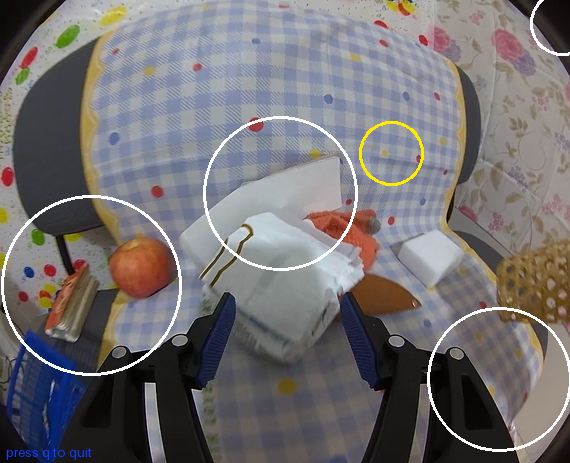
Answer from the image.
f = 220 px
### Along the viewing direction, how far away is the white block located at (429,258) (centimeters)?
24.9 cm

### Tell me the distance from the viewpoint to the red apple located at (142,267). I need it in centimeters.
20.9 cm

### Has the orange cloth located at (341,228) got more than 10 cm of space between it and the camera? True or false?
true

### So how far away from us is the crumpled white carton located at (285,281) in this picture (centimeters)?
16.6 cm

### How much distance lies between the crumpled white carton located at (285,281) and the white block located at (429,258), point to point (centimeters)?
21.0 cm

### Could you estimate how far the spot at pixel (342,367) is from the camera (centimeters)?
16.5 cm

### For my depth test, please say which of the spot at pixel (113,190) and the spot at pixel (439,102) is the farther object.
the spot at pixel (439,102)

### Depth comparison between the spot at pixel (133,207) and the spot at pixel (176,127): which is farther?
the spot at pixel (133,207)

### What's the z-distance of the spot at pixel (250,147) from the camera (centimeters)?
20.8 cm

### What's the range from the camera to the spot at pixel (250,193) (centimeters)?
23.5 cm

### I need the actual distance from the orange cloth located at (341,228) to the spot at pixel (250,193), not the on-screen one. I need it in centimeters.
11.3 cm

